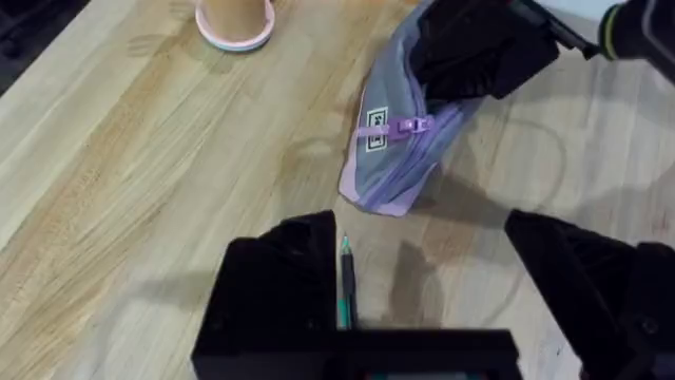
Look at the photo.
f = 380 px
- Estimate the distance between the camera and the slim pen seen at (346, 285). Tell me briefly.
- About 33.9 centimetres.
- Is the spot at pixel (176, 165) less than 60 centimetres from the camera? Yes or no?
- yes
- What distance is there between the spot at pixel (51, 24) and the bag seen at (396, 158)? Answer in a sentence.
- It's about 143.6 centimetres.
